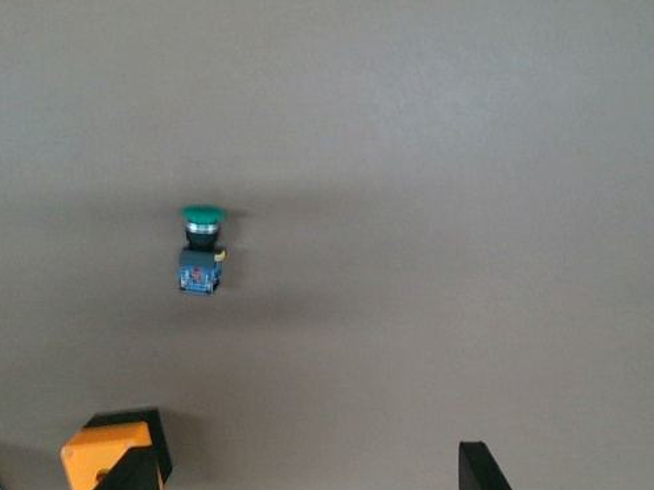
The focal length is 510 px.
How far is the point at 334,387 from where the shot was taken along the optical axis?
0.519 metres

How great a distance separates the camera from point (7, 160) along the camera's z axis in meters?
0.491

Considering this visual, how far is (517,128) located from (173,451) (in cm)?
47.6

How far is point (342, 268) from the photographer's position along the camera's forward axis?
1.620 ft

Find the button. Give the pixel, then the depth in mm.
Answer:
(201, 251), 482 mm

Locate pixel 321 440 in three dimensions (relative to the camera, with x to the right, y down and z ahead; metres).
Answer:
(-0.005, 0.207, 0.531)

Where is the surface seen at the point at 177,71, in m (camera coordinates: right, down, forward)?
(-0.133, -0.155, 0.467)

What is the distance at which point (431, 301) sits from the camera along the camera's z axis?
496 millimetres

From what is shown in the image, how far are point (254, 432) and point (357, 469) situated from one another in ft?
0.384

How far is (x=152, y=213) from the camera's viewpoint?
49.4 cm

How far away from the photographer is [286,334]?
0.510 meters

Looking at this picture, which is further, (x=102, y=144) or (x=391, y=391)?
(x=391, y=391)

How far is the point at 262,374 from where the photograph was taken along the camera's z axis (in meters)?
0.520

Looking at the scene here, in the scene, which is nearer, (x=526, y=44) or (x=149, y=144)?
(x=526, y=44)

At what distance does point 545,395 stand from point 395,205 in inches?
9.84

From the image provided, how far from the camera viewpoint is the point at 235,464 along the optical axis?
0.542 m

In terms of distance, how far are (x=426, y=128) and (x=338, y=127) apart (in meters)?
0.079
